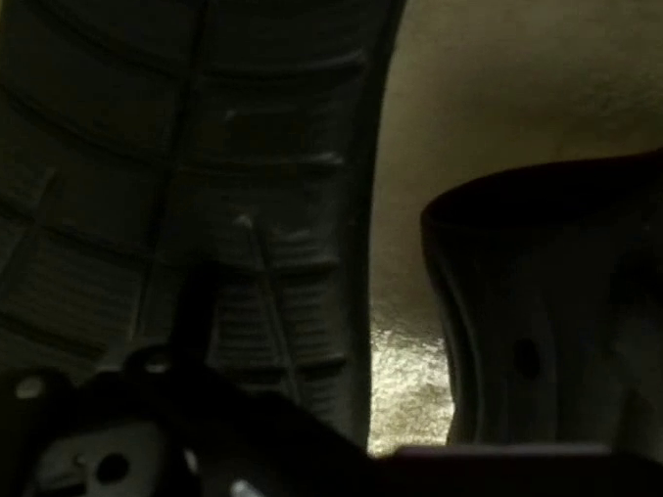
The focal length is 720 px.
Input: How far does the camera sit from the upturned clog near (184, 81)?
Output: 0.141 m
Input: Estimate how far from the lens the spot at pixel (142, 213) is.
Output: 0.151 m
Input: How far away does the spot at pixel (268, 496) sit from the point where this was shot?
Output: 0.086 m
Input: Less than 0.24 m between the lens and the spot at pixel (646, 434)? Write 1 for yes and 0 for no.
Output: 1
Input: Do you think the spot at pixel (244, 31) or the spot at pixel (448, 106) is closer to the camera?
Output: the spot at pixel (244, 31)
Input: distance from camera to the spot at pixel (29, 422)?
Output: 0.097 m
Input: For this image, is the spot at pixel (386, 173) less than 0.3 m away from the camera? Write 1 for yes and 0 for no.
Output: 1
